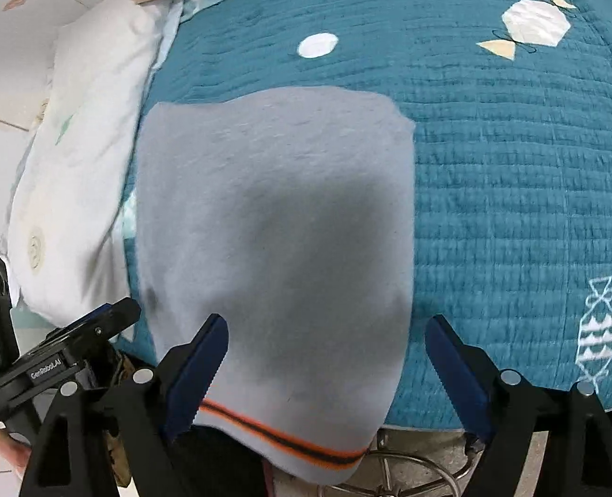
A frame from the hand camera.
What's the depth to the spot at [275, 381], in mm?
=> 225 millimetres
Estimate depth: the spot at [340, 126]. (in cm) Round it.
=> 22 centimetres
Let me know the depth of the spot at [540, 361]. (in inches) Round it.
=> 6 inches
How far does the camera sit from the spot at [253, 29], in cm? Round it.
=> 29 centimetres
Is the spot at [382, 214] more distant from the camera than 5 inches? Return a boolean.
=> true
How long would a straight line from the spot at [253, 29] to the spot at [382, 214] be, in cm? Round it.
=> 30 centimetres
